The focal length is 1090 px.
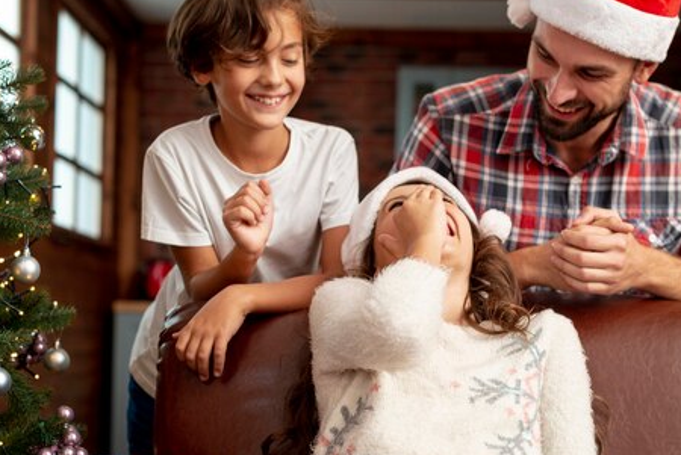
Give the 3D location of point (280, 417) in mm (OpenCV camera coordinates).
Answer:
(-93, 296, 1698)

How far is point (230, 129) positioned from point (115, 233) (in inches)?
180

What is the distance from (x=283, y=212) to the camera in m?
2.01

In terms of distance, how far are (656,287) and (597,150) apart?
0.45 meters

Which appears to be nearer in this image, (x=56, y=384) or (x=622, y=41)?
(x=622, y=41)

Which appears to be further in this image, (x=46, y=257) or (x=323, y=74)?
(x=323, y=74)

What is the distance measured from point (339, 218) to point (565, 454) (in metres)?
0.69

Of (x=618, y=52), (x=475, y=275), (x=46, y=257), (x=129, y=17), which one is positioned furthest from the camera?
(x=129, y=17)

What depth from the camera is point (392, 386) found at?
4.97ft

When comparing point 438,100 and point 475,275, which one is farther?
point 438,100

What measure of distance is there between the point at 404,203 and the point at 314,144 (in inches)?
19.9

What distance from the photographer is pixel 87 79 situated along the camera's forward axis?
602cm

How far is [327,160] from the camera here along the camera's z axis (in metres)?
2.07

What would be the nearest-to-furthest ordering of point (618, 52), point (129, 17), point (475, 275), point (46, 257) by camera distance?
point (475, 275) < point (618, 52) < point (46, 257) < point (129, 17)

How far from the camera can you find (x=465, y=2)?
617cm

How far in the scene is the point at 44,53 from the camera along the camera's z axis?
5.07 meters

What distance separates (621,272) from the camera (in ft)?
5.94

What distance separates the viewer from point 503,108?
90.9 inches

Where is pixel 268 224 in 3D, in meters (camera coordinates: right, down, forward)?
(-0.11, 0.00, 1.74)

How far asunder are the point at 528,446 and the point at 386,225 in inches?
15.7

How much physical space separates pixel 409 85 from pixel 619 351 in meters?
5.20

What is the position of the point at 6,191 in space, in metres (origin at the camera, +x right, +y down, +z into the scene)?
(-0.59, -0.06, 1.95)

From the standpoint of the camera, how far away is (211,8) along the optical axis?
1.99 m
